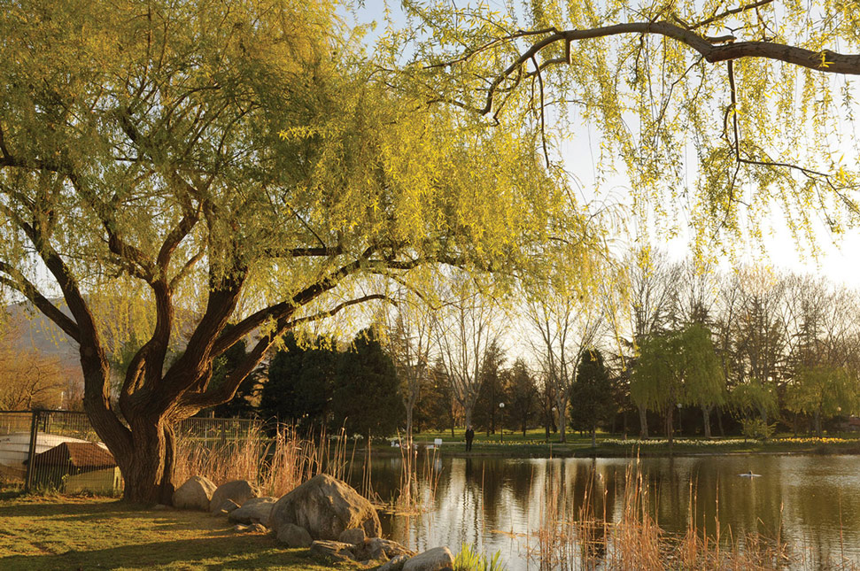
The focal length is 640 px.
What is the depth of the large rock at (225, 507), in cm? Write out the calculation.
Opposite edges: (213, 515), (235, 502)
Real size ≈ 32.2 cm
Apparent size = √((235 − 213)² + (515 − 502)²) = 26 px
Distance = focal length × real size ÷ apparent size = 640 × 32.2 ÷ 26 = 792.6 cm
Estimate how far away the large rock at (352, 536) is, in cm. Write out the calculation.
Opposite edges: (338, 539), (366, 536)
Real size ≈ 30.7 cm
Apparent size = √((366 − 338)² + (539 − 536)²) = 28 px
Distance = focal length × real size ÷ apparent size = 640 × 30.7 ÷ 28 = 701.7 cm
